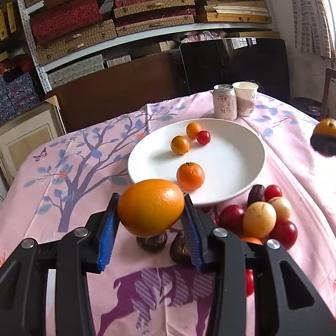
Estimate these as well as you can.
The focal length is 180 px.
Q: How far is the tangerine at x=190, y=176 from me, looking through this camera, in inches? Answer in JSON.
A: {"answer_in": 10.4}
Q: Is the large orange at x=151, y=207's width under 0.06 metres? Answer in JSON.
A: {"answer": true}
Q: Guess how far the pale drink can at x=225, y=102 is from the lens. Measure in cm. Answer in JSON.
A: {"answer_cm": 41.5}
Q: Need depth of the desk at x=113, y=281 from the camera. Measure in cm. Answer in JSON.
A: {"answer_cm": 18.9}
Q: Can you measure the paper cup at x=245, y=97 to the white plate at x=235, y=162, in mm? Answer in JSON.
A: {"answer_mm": 209}
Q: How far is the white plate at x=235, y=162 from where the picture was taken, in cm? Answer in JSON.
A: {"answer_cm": 31.1}
